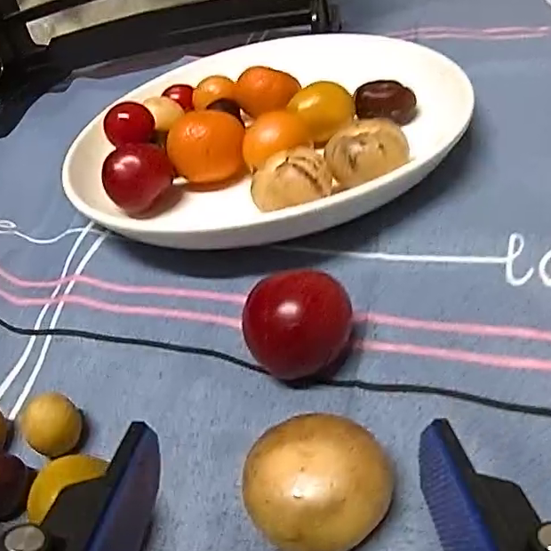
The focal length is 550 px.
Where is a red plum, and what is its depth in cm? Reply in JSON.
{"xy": [298, 323], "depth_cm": 19.1}
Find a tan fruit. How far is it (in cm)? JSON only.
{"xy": [318, 485], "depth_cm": 14.7}
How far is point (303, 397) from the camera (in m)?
0.203
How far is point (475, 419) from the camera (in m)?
0.177
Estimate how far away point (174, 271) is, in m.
0.271
